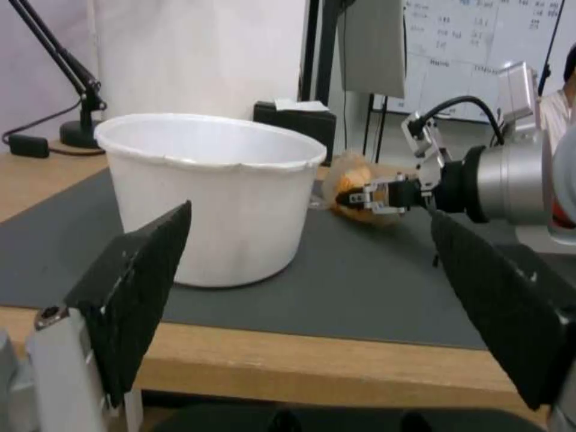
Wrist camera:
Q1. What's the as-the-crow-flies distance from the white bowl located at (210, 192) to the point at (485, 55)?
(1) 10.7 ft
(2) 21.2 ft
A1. 1

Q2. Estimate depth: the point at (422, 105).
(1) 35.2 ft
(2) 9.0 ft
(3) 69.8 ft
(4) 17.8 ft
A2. 2

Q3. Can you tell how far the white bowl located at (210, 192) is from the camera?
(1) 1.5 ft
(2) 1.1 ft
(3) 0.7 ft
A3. 3

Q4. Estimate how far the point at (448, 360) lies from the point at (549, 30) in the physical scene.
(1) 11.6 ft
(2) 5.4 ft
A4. 1

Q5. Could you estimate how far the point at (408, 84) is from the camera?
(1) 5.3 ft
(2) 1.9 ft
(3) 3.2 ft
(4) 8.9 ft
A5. 4

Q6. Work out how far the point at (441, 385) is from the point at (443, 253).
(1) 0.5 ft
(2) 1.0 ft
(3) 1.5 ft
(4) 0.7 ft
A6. 1

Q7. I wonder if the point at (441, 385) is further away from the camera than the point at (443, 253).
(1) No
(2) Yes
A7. 2

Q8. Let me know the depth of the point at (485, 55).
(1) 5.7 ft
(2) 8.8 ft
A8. 2

